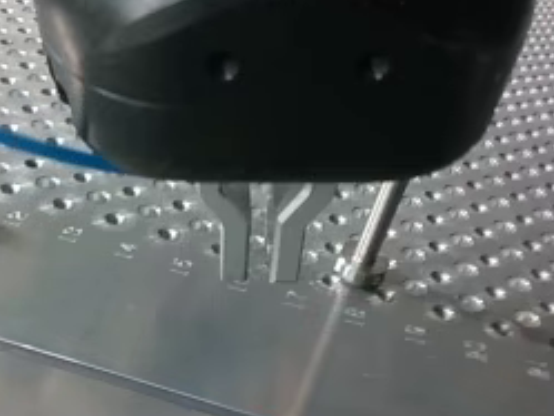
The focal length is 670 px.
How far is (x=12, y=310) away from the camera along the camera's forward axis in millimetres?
193

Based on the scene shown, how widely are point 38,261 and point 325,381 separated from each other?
9.8 cm

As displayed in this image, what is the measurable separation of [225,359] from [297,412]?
0.085ft

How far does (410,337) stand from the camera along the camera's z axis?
22.9cm

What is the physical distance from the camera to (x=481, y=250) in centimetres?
28.3

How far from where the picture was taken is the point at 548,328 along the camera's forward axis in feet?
0.822

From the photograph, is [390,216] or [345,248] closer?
[390,216]

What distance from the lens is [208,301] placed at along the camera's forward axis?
0.218m

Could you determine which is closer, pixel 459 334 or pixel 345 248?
pixel 459 334

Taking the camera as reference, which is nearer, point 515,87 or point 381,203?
point 381,203

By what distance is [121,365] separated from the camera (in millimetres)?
187

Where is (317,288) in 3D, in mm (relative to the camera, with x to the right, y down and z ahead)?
(14, 28, 238)

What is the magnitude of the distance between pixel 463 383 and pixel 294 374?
5.5 cm

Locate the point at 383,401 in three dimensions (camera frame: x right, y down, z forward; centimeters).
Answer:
(3.1, 5.7, 20.1)

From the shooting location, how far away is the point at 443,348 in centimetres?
22.8

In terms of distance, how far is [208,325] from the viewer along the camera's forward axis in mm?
209

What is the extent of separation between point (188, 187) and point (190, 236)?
33 millimetres
